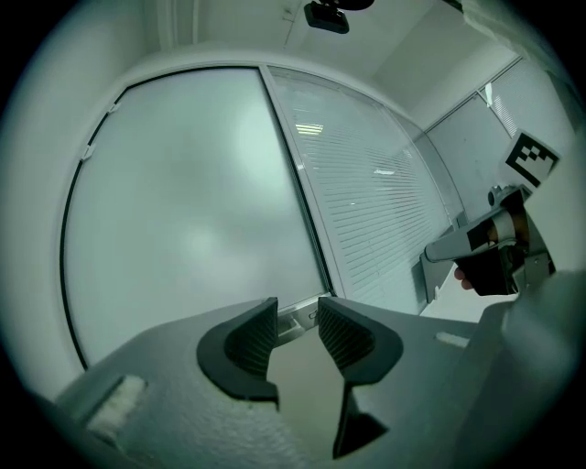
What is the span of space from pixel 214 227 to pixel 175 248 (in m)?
0.106

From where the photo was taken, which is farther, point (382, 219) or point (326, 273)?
point (382, 219)

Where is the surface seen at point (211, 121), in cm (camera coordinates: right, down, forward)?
(-29.1, -38.9, 36.1)

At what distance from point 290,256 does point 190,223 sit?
0.257 meters

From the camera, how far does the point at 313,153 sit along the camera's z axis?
0.454m

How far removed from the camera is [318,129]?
50.3cm

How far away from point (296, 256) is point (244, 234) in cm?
14.1

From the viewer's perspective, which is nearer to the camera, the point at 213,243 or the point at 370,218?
the point at 213,243

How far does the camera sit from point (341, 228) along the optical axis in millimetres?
415

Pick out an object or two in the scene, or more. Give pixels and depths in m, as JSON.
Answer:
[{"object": "door handle", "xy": [293, 323], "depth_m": 0.294}]

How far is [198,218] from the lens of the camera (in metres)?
0.290

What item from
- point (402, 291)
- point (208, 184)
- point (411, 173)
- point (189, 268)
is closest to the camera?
point (189, 268)

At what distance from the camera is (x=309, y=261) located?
0.359m

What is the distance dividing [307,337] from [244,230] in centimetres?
32.1

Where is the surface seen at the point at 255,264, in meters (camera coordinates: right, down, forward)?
(-0.092, 0.075, 0.312)

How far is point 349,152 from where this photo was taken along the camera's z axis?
0.528 meters

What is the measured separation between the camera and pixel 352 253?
408mm

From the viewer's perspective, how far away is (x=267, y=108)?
17.90 inches
